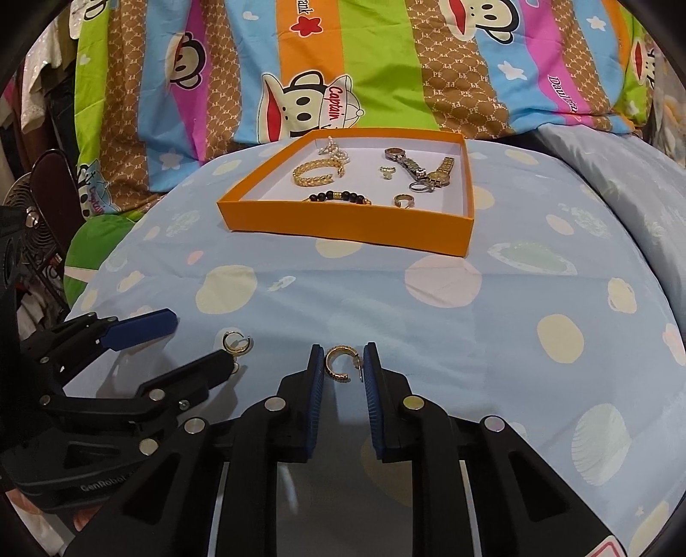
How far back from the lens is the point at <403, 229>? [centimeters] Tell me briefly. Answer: The camera is separated from the point at <403, 229> by 16.8 centimeters.
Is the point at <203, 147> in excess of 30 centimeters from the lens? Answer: yep
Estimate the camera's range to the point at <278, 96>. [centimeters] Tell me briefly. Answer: From the lens, the point at <278, 96> is about 40.5 centimeters away.
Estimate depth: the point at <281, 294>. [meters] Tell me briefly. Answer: In camera coordinates, the point at <281, 294> has a depth of 0.170 meters.
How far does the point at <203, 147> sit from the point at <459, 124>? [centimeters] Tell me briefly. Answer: Between the point at <459, 124> and the point at <203, 147>, the distance is 56.5 centimeters.
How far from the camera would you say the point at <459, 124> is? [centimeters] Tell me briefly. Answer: From the viewpoint of this photo, the point at <459, 124> is 38.3 centimeters away.
